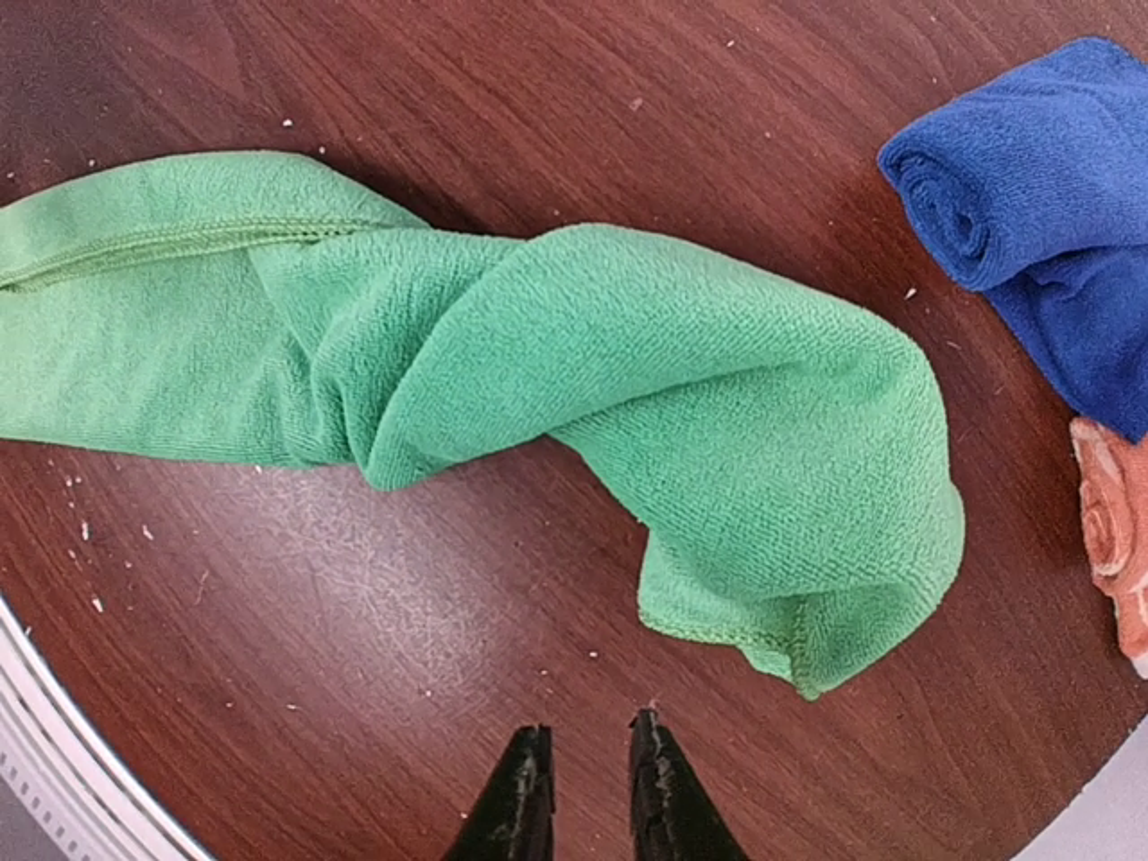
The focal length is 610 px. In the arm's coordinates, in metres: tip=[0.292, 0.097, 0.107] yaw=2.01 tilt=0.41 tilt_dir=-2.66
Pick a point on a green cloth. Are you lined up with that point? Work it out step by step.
Green cloth: at (234, 305)
Where the gripper would land: (598, 596)
Error right in the image: about -0.118 m
Error up in the image: about 0.096 m
Image right, in the arm's axes = (cos(yaw), sin(yaw)) = (cos(2.01), sin(2.01)) = (-0.425, 0.905)
Image up, in the arm's axes = (-sin(yaw), cos(yaw)) = (-0.905, -0.425)
Move = error right * image right + error up * image up = -0.118 * (-0.425, 0.905) + 0.096 * (-0.905, -0.425) = (-0.037, -0.148) m
Target = tip + move = (0.292, 0.097) + (-0.037, -0.148) = (0.255, -0.051) m
Distance to move = sqrt((-0.037)^2 + (-0.148)^2) = 0.153 m
Lined up (within 0.02 m)? 0.153 >= 0.02, so no
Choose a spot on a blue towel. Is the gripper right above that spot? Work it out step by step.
Blue towel: at (1017, 180)
Where the gripper would land: (598, 596)
Error right in the image: about 0.115 m
Error up in the image: about 0.117 m
Image right, in the arm's axes = (cos(yaw), sin(yaw)) = (cos(2.01), sin(2.01)) = (-0.425, 0.905)
Image up, in the arm's axes = (-sin(yaw), cos(yaw)) = (-0.905, -0.425)
Move = error right * image right + error up * image up = 0.115 * (-0.425, 0.905) + 0.117 * (-0.905, -0.425) = (-0.155, 0.054) m
Target = tip + move = (0.292, 0.097) + (-0.155, 0.054) = (0.137, 0.151) m
Distance to move = sqrt((-0.155)^2 + 0.054^2) = 0.164 m
Lined up (within 0.02 m)? 0.164 >= 0.02, so no
